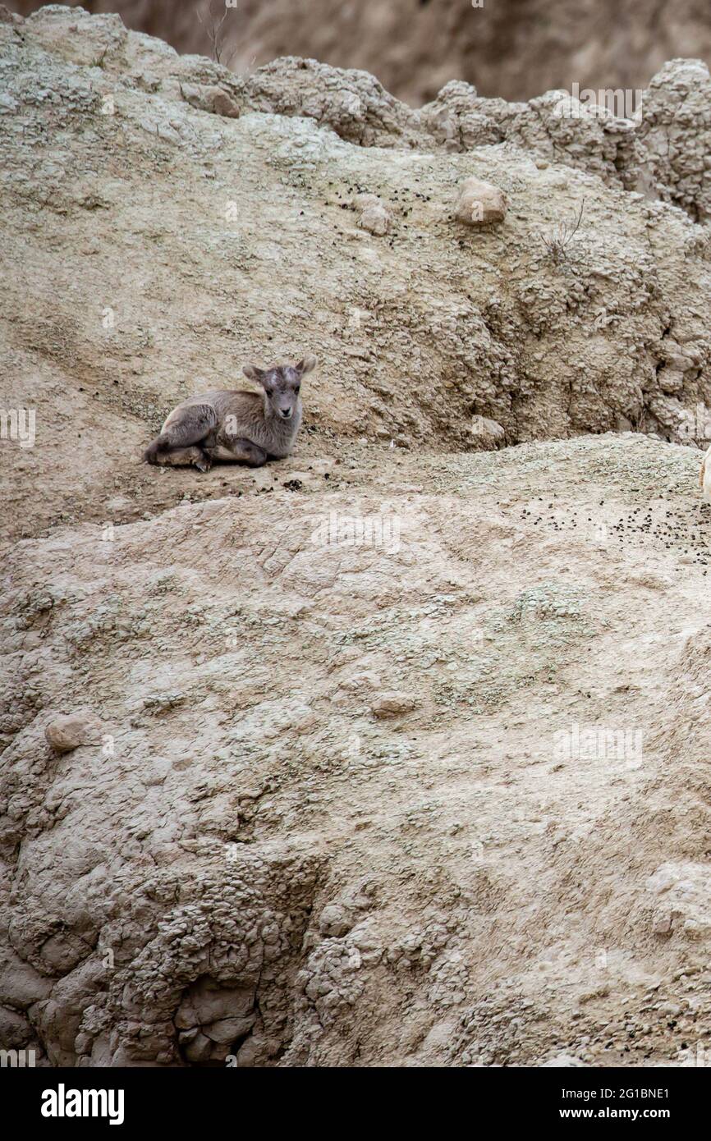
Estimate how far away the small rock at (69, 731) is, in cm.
713.3
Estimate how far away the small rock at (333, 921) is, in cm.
552.0
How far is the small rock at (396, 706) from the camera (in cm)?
659.4
